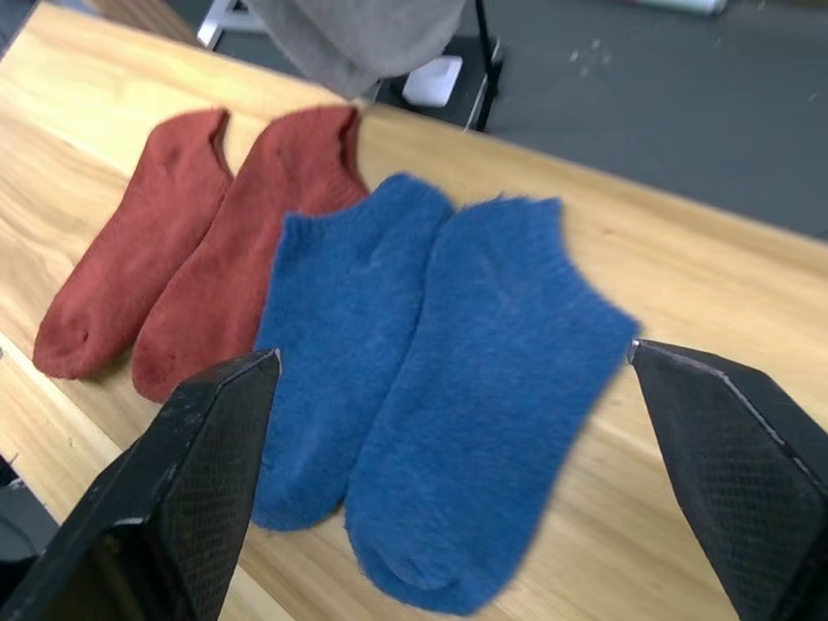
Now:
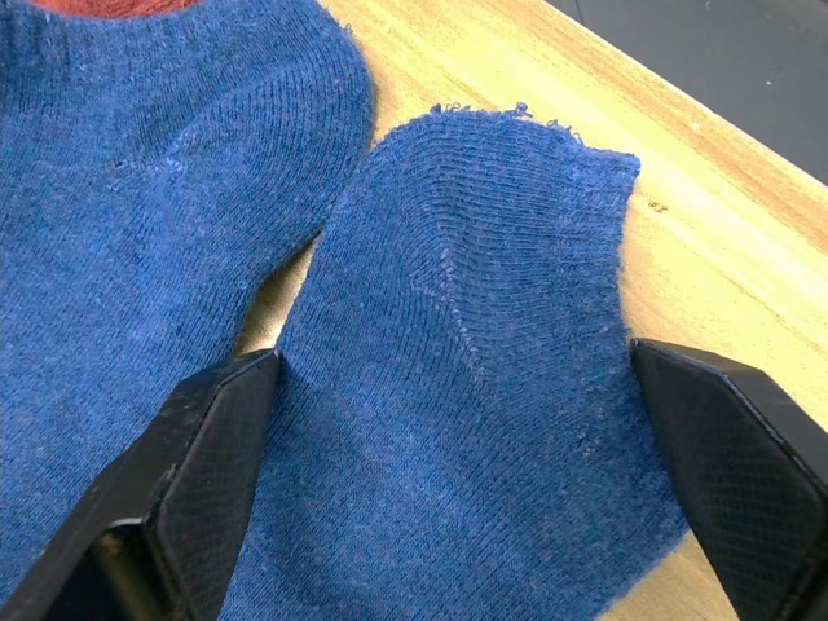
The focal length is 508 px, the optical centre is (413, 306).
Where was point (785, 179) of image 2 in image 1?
[673, 201]
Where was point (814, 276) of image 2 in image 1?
[699, 245]
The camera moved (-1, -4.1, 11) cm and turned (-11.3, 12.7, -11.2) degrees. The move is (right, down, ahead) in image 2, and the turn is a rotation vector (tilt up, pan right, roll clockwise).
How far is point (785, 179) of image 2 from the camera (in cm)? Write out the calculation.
In image 1: (673, 201)
Lens distortion: small
With the camera's turn undone = (673, 201) rotated by (11.3, -12.7, 11.2) degrees = (577, 147)
Parallax in x = 577 - 785 = -208 px
Pixels from centre = 577 - 413 = 164 px
Depth = (focal length · move right - pixels from centre · move ahead) / parallax = (508 · (-1) - 164 · 11) / (-208) = (-508 - 1804) / (-208) = -2312 / (-208) = 11.1 cm
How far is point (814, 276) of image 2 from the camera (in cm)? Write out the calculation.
In image 1: (699, 245)
Lens distortion: small
With the camera's turn undone = (699, 245) rotated by (11.3, -12.7, 11.2) degrees = (587, 195)
Parallax in x = 587 - 814 = -227 px
Pixels from centre = 587 - 413 = 174 px
Depth = (focal length · move right - pixels from centre · move ahead) / parallax = (508 · (-1) - 174 · 11) / (-227) = (-508 - 1914) / (-227) = -2422 / (-227) = 10.7 cm
